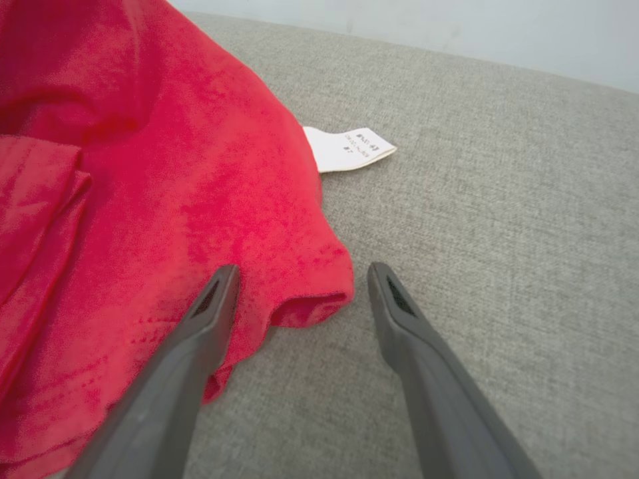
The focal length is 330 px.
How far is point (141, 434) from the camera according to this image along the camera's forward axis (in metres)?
0.06

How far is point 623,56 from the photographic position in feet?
0.93

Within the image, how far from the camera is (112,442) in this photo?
2.07 inches

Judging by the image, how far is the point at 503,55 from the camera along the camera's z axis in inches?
12.67

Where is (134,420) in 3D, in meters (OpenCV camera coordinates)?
(-0.034, 0.033, 0.056)

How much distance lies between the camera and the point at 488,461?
5.4 cm

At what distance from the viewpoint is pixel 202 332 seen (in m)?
0.08

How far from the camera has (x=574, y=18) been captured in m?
0.28

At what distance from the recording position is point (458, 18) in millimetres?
314

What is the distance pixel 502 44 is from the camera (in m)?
0.32
